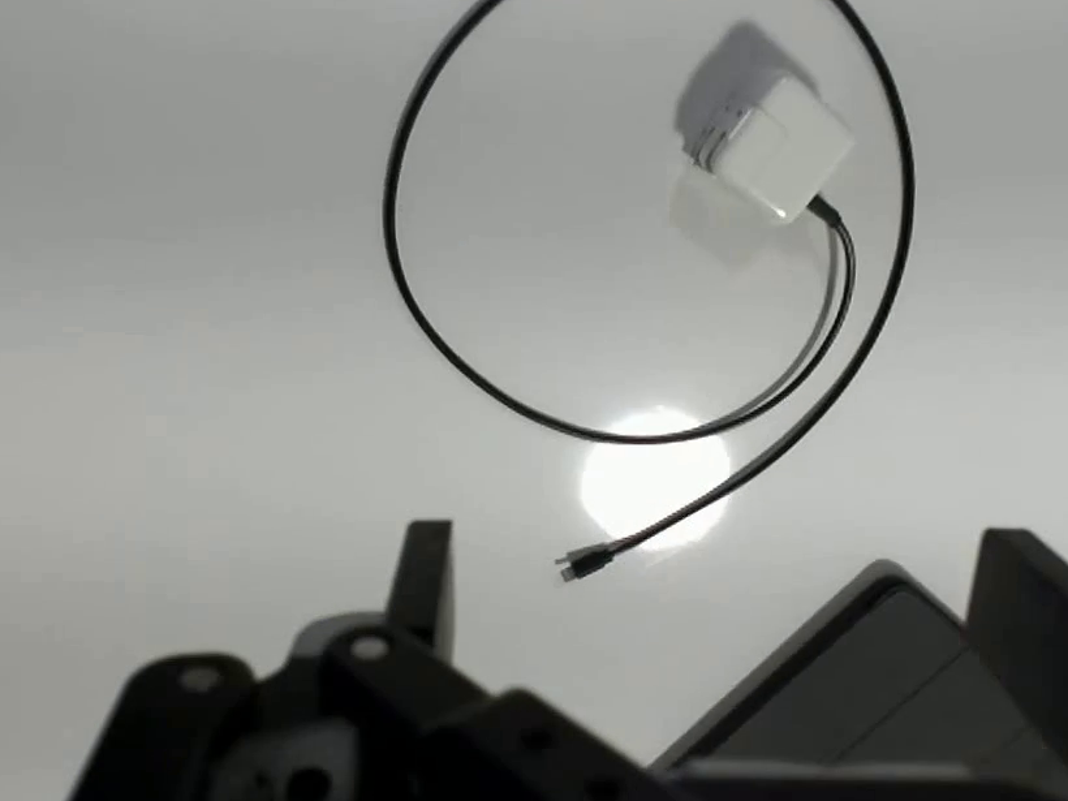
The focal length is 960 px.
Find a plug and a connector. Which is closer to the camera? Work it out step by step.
Plug: at (776, 142), depth ≈ 36.5 cm
Connector: at (597, 555), depth ≈ 46.3 cm
Depths: 36.5 < 46.3
Answer: plug
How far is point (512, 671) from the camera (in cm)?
48.9
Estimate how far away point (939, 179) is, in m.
0.414
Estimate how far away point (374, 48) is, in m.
0.351
